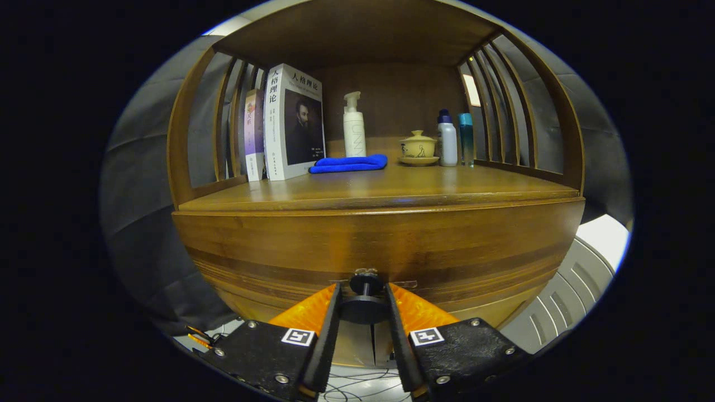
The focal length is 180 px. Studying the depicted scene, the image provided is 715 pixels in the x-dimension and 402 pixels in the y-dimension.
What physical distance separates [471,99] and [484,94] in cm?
6.8

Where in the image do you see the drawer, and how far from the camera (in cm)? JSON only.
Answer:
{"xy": [380, 254], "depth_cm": 12.4}

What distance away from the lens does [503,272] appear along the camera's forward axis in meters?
0.126

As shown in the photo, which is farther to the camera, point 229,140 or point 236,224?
point 229,140

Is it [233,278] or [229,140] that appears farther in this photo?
[229,140]

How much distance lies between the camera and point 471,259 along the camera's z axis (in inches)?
4.86

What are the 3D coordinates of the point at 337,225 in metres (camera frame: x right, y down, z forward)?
(-0.017, 0.013, 0.121)

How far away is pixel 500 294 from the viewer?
134 mm

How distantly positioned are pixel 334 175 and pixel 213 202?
17.8 centimetres

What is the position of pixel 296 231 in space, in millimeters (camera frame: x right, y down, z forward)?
(-48, 20, 125)

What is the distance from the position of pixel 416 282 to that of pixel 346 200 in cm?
9.4

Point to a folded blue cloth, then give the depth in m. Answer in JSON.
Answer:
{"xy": [349, 163], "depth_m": 0.322}

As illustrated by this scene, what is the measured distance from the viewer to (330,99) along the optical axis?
41.1cm

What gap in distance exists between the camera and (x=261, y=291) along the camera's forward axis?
0.151 meters

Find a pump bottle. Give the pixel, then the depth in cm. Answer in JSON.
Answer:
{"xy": [353, 127], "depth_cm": 33.9}

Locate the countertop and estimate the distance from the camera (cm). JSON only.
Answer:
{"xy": [386, 192], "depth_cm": 13.6}

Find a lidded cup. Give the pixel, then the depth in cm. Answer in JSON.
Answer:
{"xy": [418, 148], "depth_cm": 32.3}

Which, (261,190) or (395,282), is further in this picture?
(261,190)

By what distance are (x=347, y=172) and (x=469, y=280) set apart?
262 millimetres

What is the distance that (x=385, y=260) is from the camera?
4.93 inches

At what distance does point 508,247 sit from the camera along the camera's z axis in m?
0.118

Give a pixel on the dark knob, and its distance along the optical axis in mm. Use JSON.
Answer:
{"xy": [365, 301], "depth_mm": 100}

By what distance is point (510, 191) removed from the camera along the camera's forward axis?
120mm
